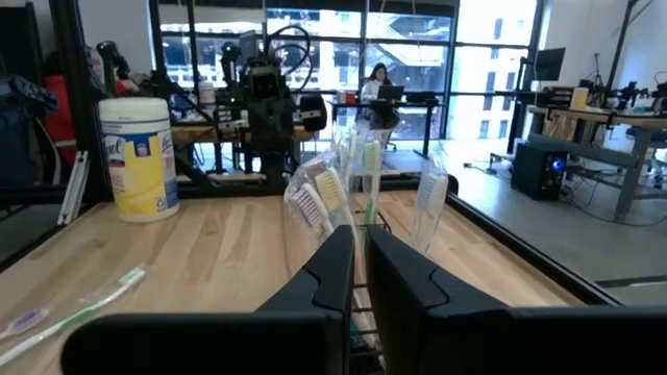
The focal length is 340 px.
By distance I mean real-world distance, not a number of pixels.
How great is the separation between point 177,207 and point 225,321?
0.676m

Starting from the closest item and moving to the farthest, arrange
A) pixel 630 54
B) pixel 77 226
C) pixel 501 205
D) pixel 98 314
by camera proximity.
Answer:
pixel 98 314 < pixel 77 226 < pixel 501 205 < pixel 630 54

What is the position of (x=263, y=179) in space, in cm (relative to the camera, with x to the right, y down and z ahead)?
(-15.5, -1.0, 76.4)

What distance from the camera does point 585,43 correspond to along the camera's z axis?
4503 mm

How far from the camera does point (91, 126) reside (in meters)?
0.644

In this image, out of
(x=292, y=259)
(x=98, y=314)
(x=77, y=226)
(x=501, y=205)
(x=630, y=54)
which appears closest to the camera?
(x=98, y=314)

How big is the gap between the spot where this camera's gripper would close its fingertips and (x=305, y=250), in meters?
0.423

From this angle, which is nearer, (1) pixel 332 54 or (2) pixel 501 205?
(2) pixel 501 205

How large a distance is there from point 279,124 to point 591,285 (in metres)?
0.487

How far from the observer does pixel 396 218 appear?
25.38 inches

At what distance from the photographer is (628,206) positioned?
2.600m

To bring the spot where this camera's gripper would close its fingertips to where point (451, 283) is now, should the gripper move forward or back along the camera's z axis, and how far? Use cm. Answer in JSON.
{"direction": "back", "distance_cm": 4.2}

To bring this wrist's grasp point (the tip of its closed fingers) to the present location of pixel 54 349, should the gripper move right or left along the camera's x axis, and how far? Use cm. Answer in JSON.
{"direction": "left", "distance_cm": 27.6}

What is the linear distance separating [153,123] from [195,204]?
185mm

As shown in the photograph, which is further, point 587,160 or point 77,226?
point 587,160

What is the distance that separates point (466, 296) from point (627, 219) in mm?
3511

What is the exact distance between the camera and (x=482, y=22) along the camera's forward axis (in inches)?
182.24

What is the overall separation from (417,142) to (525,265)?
4357 mm

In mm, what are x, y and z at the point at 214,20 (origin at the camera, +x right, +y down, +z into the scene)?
(-1495, -2077, 4258)

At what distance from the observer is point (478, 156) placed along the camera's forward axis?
166.15 inches

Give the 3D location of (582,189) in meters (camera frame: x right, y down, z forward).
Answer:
(2.274, 0.046, 3.043)

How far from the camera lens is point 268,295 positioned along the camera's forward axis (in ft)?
1.356

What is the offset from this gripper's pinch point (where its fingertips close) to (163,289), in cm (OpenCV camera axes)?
(-22.2, 11.3, 31.0)

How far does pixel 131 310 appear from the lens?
378 millimetres

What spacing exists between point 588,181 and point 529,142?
612mm

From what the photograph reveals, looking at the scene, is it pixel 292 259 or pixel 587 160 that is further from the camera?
pixel 587 160

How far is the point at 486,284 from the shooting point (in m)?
0.439
